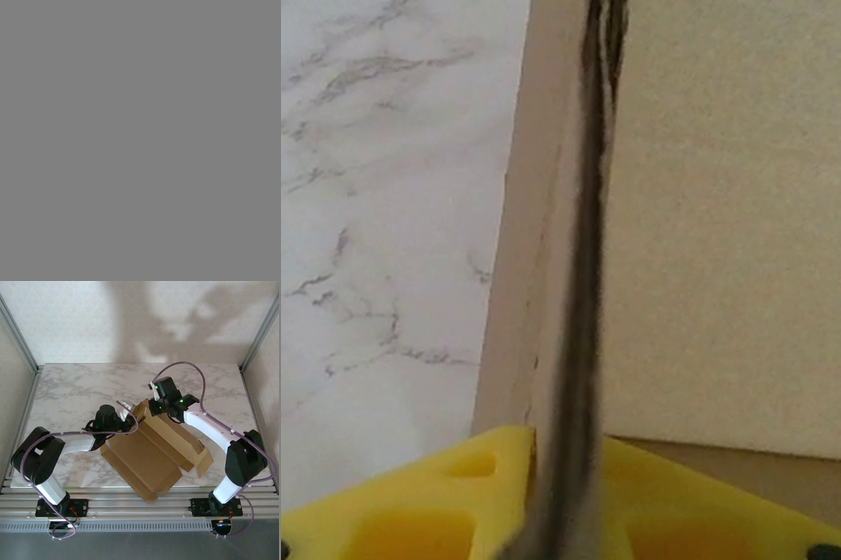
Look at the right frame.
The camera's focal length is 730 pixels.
Of pixel x=364, y=392 and pixel x=518, y=461, the one with the larger depth is pixel x=364, y=392.
Seen from the camera, pixel x=357, y=154 lies at a depth of 0.25 m.
The range from the camera to pixel x=407, y=495 is 0.07 m.
From the camera, pixel x=474, y=113 is more distant than pixel x=461, y=512 by 0.20 m.
The distance from the camera to pixel x=309, y=152 comes out to 0.25 m.
As the crow flies, pixel x=474, y=113 to pixel x=407, y=495 is 0.22 m.
